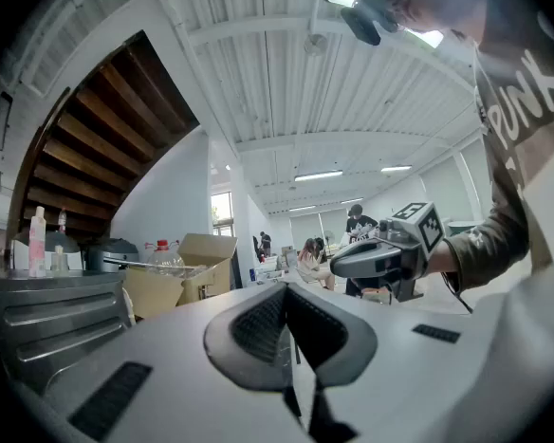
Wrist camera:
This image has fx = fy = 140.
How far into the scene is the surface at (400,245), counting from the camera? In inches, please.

Approximately 6.6 in

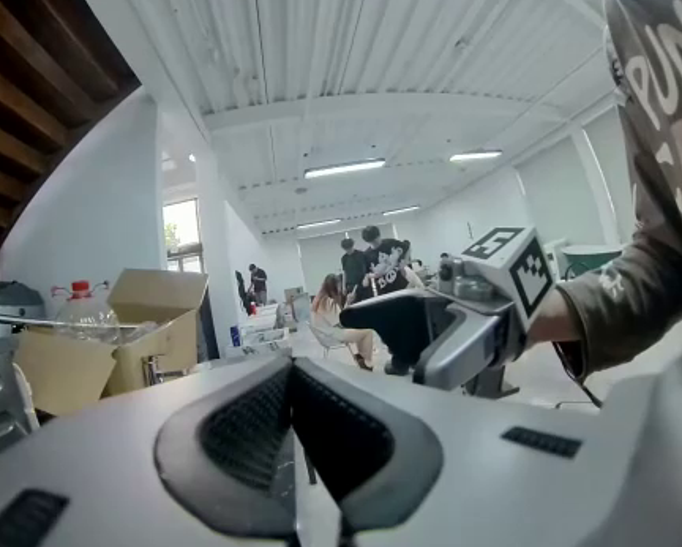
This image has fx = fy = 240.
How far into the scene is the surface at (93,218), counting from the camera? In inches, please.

Approximately 41.1 in

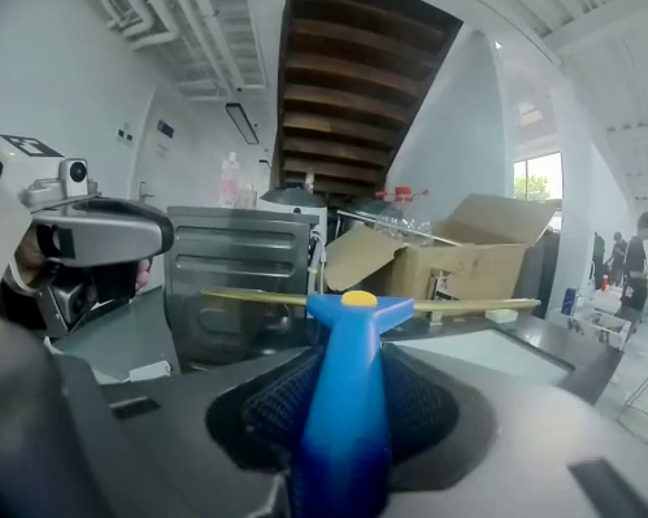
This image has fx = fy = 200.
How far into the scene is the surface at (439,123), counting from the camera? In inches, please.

Approximately 50.5 in

